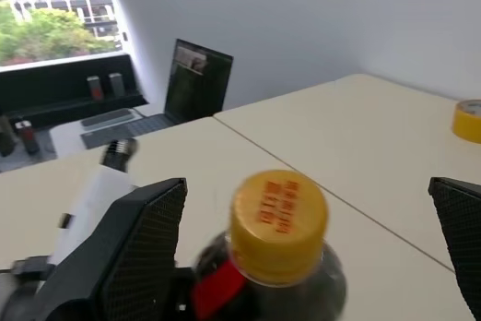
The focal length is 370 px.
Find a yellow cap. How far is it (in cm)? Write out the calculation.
Pixel: (278, 212)
Edges: (273, 284), (283, 170)
Span in the image = √((283 − 273)² + (284 − 170)²) = 114 px
Actual span ≈ 3.2 cm
Depth = focal length × actual span / span in the image = 370 × 3.2 / 114 = 10.4 cm
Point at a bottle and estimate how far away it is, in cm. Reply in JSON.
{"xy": [268, 297], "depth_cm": 10.9}
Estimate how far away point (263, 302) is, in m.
0.110
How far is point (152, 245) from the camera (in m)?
0.078
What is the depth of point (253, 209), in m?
0.095
